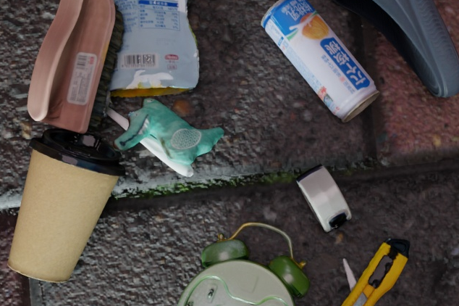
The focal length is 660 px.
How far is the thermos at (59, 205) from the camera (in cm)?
65.6
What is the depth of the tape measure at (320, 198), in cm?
66.6
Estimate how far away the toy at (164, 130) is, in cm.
68.1
